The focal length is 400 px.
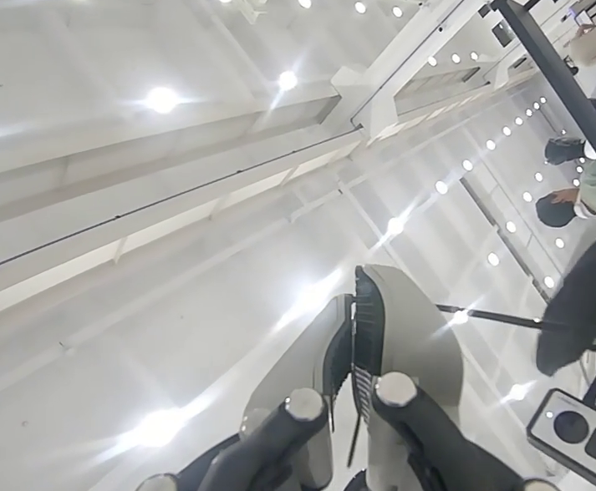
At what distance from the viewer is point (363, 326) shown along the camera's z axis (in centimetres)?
11.0

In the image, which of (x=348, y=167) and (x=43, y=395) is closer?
(x=43, y=395)

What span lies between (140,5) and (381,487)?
5722mm

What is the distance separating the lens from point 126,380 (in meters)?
4.096

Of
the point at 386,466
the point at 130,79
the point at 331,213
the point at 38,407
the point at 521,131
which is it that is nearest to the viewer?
the point at 386,466

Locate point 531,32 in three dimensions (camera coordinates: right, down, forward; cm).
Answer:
(69.2, -63.1, 116.9)

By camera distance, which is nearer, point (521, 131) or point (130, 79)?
point (130, 79)

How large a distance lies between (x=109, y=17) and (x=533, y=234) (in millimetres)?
6624

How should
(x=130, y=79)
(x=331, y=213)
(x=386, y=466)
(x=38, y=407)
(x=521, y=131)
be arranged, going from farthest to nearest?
(x=521, y=131) > (x=331, y=213) > (x=130, y=79) > (x=38, y=407) > (x=386, y=466)

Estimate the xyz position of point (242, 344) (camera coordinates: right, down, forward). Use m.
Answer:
(-0.588, 1.125, 4.504)

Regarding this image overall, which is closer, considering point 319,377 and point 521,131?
point 319,377

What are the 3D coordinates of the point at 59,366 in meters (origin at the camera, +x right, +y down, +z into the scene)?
(-2.354, 1.193, 3.977)

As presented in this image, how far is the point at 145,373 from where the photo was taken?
13.654ft

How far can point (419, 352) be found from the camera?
96mm

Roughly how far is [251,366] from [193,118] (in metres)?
2.828

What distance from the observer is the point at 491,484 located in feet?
0.209

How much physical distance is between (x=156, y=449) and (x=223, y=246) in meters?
2.341

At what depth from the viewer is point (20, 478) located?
11.308 ft

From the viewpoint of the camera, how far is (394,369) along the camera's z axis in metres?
0.096

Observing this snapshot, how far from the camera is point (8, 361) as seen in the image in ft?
12.661

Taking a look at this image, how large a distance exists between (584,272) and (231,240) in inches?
191.69

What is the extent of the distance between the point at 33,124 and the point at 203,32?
2278 millimetres

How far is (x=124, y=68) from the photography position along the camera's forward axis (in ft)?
14.575
